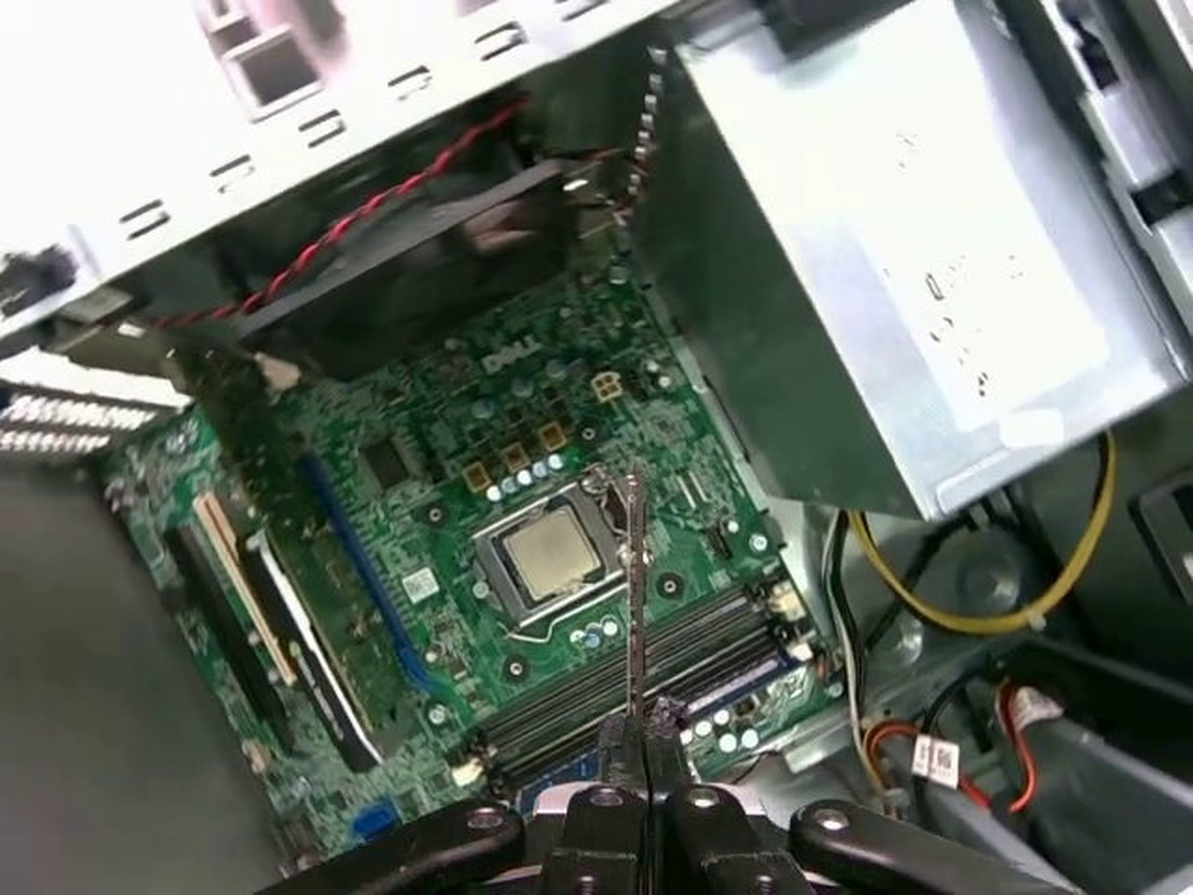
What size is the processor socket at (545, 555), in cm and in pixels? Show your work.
True size ≈ 5.7 cm
Edge pixels: (486, 578), (612, 531)
Size in the image = √((612 - 486)² + (578 - 531)²) = 134 px
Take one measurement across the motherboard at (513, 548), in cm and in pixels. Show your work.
True size ≈ 25.3 cm
Edge pixels: (178, 621), (750, 498)
Size in the image = √((750 - 178)² + (621 - 498)²) = 585 px
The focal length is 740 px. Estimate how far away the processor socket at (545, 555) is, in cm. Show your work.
Distance = focal length · true size / size in the image = 740 · 5.7 / 134 = 31.5 cm
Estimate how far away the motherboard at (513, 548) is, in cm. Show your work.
Distance = focal length · true size / size in the image = 740 · 25.3 / 585 = 32.0 cm
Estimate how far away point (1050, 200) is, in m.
0.185
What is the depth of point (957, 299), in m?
0.184
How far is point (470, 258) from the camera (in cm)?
22.0
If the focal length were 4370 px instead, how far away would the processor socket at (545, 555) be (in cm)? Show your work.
Distance = focal length · true size / size in the image = 4370 · 5.7 / 134 = 185.9 cm
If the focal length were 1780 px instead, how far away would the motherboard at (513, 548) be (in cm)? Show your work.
Distance = focal length · true size / size in the image = 1780 · 25.3 / 585 = 77.0 cm
